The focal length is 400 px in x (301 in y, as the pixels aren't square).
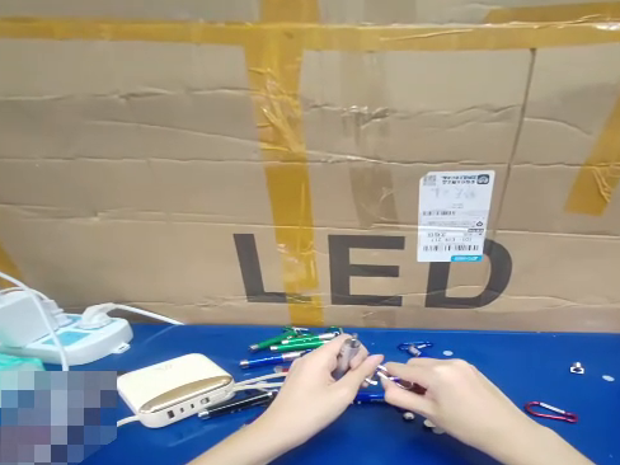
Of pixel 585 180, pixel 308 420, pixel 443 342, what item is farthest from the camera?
pixel 443 342

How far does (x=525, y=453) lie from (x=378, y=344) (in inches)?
10.83

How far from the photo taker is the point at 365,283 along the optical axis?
0.497 metres

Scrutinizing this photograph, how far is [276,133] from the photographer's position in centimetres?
44.6

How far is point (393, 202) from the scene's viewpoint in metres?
0.450

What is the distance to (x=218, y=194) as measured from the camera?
0.490 meters

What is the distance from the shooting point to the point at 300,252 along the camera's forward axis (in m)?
0.498

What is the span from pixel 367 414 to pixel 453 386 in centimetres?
12.1

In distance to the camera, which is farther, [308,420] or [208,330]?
[208,330]

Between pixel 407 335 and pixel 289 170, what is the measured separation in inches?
11.46

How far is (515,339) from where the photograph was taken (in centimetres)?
45.1

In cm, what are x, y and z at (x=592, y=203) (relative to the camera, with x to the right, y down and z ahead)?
(29.6, -4.4, 40.8)

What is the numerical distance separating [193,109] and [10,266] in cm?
35.3

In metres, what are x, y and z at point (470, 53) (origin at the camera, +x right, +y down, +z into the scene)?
(0.141, -0.198, 0.394)

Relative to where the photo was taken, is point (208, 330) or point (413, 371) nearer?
point (413, 371)

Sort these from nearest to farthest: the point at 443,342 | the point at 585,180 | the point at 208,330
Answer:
the point at 585,180 < the point at 443,342 < the point at 208,330

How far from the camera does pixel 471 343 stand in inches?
17.60

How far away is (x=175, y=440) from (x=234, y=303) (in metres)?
0.241

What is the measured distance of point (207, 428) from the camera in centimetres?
34.0

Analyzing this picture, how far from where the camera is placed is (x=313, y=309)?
51.9 centimetres

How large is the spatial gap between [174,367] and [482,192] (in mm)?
389

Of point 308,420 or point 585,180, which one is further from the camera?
point 585,180

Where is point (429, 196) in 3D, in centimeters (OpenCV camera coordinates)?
(12.7, -5.0, 43.9)
